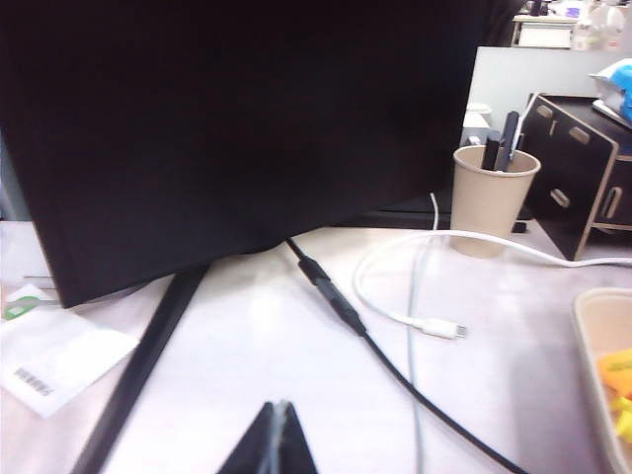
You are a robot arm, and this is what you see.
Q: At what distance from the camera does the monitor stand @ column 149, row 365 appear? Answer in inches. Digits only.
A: 12.2
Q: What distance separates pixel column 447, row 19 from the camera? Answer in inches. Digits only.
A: 14.0
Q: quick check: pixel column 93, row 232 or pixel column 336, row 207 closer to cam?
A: pixel column 93, row 232
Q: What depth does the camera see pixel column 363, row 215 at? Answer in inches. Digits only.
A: 19.3
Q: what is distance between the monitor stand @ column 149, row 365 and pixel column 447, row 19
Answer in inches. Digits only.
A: 13.5
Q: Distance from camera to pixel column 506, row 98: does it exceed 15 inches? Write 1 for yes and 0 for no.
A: 1
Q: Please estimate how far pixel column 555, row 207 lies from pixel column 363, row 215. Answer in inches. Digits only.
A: 7.8
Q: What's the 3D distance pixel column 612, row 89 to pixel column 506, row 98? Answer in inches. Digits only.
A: 5.8
